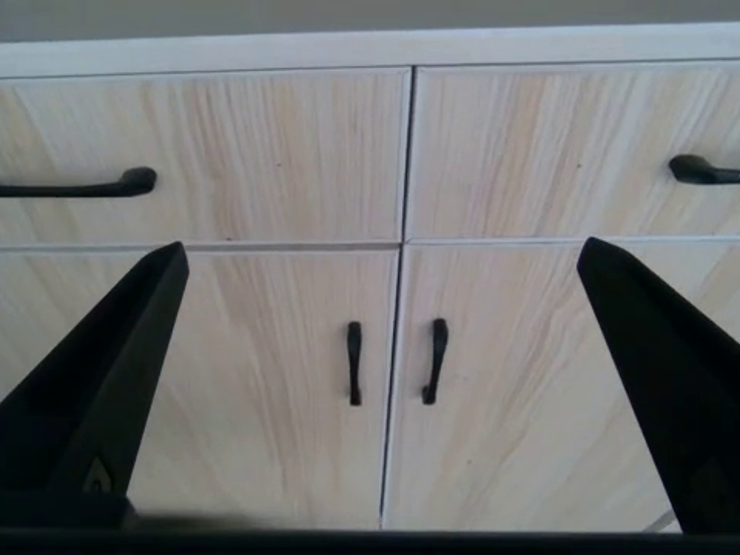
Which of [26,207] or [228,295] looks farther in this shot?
[228,295]

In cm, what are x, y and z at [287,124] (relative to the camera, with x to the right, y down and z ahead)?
(-4.8, -8.9, 29.3)

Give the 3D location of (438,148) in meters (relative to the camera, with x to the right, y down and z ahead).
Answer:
(0.042, -0.080, 0.317)

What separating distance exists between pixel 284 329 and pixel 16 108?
25.6 cm

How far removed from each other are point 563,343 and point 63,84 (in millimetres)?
461

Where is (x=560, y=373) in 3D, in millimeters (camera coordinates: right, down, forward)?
(204, 104, 554)

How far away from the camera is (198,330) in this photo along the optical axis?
445 mm

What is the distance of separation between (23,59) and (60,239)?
134 mm

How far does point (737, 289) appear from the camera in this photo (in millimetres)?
452

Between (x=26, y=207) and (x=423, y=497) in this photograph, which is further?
(x=423, y=497)

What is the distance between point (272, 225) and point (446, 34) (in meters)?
0.169

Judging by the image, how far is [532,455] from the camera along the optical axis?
0.719 m

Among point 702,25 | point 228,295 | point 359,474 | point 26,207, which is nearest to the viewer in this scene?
point 702,25

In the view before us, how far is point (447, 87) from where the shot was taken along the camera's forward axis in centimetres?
28.0

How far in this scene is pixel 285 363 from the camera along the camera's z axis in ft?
1.624

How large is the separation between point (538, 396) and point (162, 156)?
0.478 m

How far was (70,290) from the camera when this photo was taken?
1.297ft

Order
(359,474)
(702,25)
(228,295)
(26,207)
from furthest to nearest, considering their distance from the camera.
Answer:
(359,474) > (228,295) > (26,207) > (702,25)

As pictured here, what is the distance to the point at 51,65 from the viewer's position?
25.6 centimetres

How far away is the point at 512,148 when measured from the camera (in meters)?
0.320

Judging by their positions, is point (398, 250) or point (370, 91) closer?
point (370, 91)

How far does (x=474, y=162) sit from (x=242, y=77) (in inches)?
5.91

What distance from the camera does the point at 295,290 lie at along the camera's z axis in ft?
1.348
